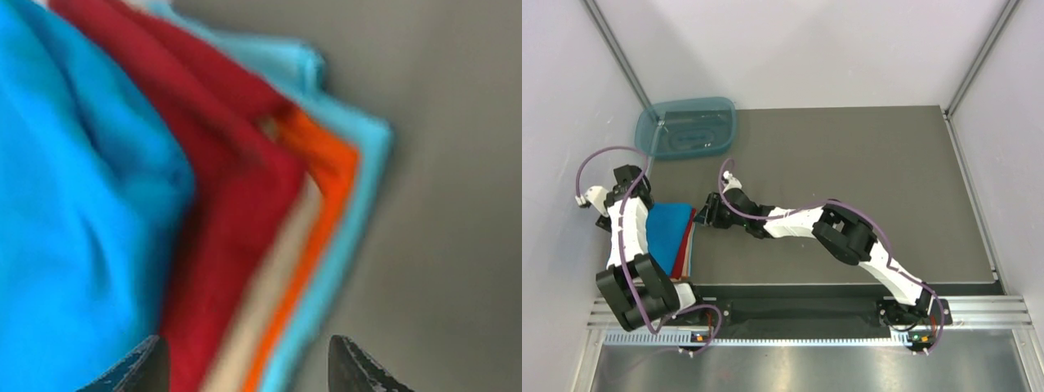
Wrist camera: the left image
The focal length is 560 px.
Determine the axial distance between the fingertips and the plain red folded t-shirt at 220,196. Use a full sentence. Measured along the approach axis, the fingertips are short of the plain red folded t-shirt at 220,196 by 3.8 cm.
